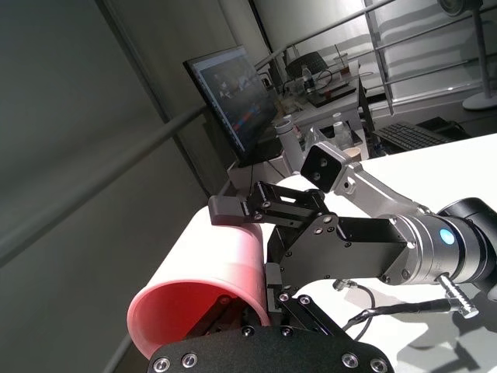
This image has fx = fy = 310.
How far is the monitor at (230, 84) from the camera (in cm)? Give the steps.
Physical size ≈ 35.5 cm
Edge pixels: (212, 53), (260, 134)
Size in the image = sqrt((260 - 212)^2 + (134 - 53)^2) = 94 px
Depth = focal length * physical size / size in the image = 310 * 35.5 / 94 = 117.1 cm
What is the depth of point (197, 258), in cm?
14.2
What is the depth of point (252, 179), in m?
1.279
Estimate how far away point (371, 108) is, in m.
2.978
